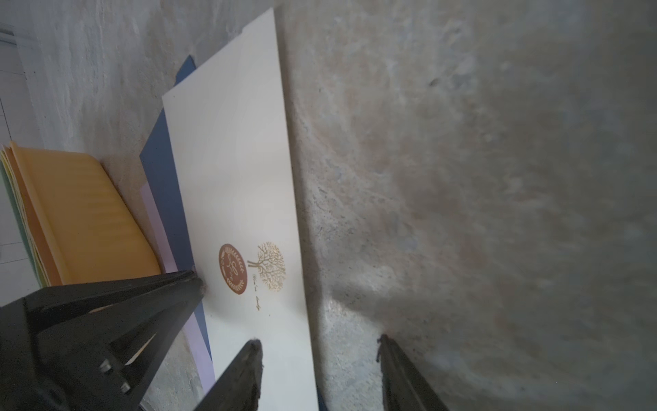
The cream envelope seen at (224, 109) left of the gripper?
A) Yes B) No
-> A) Yes
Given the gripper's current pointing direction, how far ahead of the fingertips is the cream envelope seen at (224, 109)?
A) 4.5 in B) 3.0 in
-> B) 3.0 in
